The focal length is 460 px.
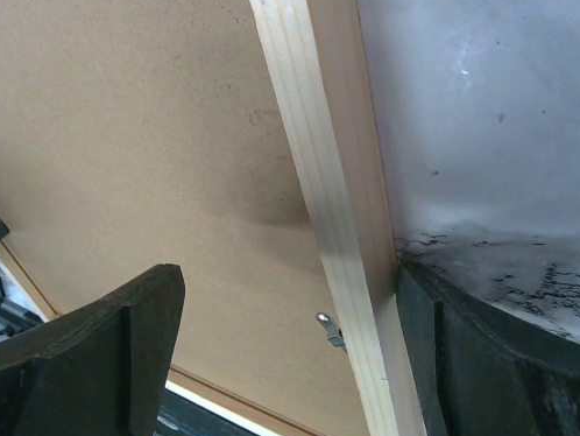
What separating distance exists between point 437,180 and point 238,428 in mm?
307

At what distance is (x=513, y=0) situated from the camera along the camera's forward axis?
88 mm

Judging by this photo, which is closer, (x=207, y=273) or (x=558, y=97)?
(x=558, y=97)

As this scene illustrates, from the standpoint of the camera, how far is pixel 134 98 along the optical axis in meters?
0.17

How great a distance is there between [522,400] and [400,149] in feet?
0.24

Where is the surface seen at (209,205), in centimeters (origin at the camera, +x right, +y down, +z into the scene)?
(-3.1, -0.5, 18.0)

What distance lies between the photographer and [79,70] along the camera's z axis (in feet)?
0.57

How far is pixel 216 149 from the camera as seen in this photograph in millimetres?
158

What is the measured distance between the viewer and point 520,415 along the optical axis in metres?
0.07

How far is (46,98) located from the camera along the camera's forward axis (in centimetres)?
20.2

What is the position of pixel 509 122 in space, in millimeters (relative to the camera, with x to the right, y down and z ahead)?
(51, -22, 102)

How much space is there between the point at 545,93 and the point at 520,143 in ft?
0.04

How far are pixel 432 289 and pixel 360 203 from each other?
0.096 feet

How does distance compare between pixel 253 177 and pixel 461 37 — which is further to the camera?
pixel 253 177

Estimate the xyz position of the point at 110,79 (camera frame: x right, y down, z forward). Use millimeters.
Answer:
(-66, -50, 168)

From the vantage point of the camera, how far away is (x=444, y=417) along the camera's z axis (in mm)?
103

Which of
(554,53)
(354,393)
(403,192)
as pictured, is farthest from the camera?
(354,393)

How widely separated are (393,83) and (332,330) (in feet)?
0.35

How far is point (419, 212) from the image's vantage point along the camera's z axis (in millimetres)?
132

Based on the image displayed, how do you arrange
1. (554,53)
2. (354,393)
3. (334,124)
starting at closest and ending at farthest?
(554,53)
(334,124)
(354,393)

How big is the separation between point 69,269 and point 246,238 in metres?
0.19

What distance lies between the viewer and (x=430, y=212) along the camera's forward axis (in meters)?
0.13

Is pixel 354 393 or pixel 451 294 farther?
pixel 354 393
